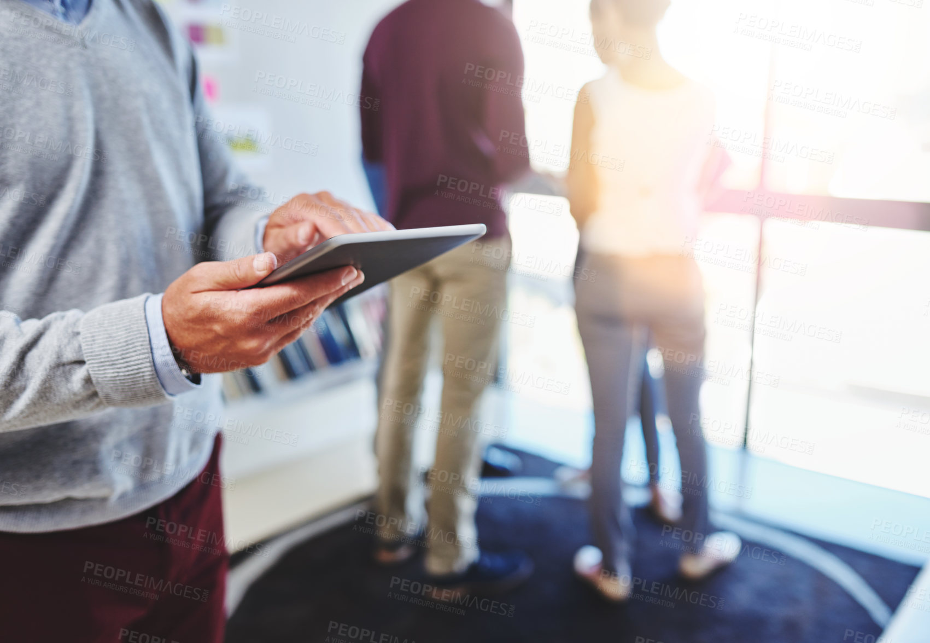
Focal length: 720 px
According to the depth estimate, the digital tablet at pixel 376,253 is 0.613 m from the camera.
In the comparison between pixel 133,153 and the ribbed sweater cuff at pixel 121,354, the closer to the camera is the ribbed sweater cuff at pixel 121,354.
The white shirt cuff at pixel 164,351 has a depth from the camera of 0.604 m.
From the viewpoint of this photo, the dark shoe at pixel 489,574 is 1.435 m away.
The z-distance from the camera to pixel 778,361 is 1.179 m.
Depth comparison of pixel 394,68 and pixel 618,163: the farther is pixel 394,68.
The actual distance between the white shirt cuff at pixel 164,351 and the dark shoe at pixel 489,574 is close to 1.004 m.
